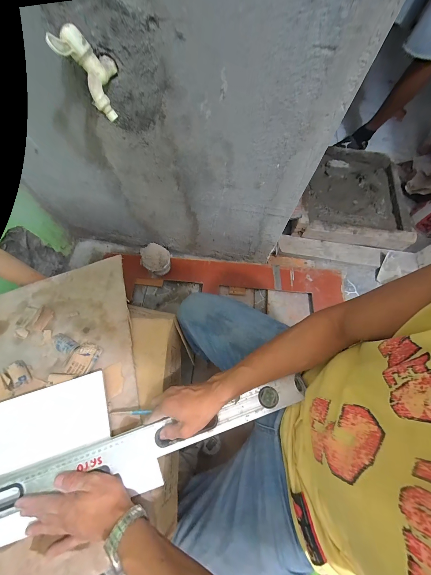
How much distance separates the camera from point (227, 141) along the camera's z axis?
1.373 ft

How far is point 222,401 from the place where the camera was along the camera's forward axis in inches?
13.78

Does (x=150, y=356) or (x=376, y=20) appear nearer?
(x=376, y=20)

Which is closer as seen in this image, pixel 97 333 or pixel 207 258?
pixel 97 333

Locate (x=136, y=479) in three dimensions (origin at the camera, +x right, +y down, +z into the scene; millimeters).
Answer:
(-136, 329, 370)

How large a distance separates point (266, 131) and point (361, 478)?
0.51 meters

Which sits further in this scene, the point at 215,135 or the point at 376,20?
the point at 215,135

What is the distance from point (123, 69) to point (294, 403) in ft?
2.09

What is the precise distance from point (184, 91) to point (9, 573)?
32.70 inches

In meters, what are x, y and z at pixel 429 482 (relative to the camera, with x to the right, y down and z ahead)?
(0.172, 0.156, 0.173)

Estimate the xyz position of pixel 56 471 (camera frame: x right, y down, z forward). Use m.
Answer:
(-0.265, 0.306, 0.359)

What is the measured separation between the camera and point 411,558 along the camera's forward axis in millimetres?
157

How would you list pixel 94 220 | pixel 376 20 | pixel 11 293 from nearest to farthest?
pixel 376 20, pixel 11 293, pixel 94 220

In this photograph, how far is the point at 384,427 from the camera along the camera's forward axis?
9.09 inches

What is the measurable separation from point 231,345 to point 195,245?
0.41m

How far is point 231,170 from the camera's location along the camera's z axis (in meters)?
0.47

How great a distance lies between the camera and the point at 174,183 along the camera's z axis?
0.54 metres

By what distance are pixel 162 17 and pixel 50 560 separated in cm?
82.8

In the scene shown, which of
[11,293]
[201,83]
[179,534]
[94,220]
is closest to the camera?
[201,83]

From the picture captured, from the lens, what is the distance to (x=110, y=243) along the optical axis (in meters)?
0.83

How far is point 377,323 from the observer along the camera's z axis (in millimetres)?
283

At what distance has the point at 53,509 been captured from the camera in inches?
13.01

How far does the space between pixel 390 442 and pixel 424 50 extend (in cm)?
104.9
